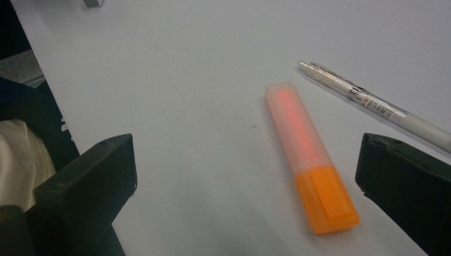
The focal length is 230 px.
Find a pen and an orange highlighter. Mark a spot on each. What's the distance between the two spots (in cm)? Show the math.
Pen: at (403, 118), depth: about 17.6 cm
Orange highlighter: at (331, 211), depth: about 13.2 cm
Gap across the image: about 9.4 cm
Depth gap = 17.6 - 13.2 = 4.4 cm
Distance = sqrt(gap across the image^2 + depth gap^2) = sqrt(9.4^2 + 4.4^2) = 10.4 cm
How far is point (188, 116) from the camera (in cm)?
19.6
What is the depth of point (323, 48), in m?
0.238
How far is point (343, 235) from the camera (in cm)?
14.0
